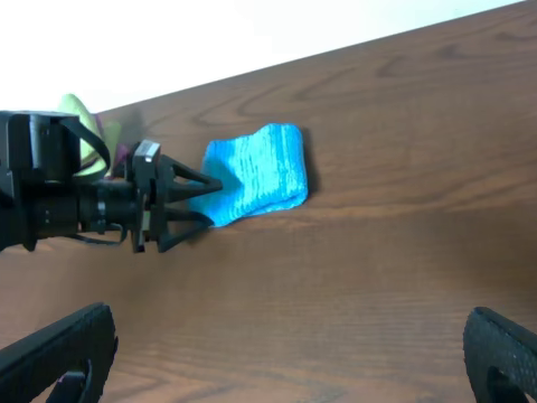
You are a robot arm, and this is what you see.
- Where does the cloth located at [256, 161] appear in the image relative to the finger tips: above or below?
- above
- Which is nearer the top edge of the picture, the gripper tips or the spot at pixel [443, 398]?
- the gripper tips
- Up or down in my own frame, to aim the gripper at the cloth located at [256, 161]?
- down
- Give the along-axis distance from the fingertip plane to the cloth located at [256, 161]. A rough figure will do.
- around 38 cm
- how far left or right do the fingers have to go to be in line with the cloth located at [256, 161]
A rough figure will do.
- 4 cm left
